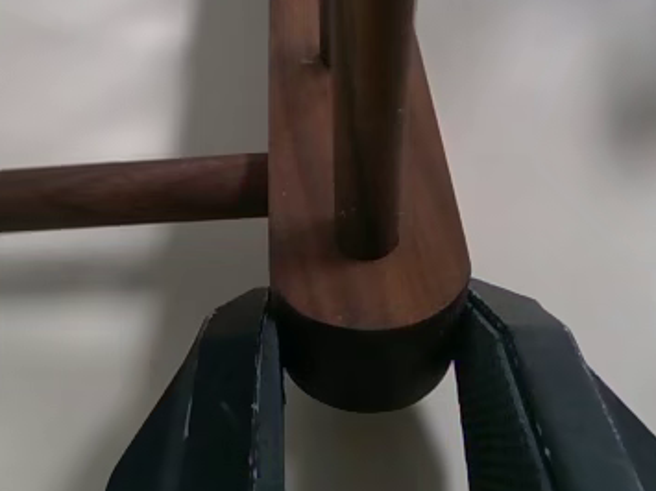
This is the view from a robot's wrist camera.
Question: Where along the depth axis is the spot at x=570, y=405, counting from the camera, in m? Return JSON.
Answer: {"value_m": 0.070}

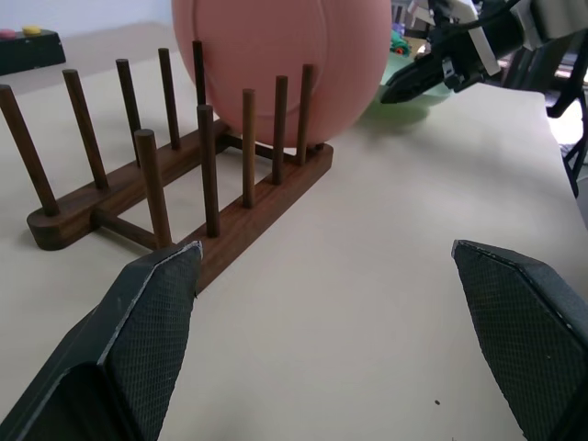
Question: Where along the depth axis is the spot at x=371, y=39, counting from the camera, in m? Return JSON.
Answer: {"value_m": 0.259}

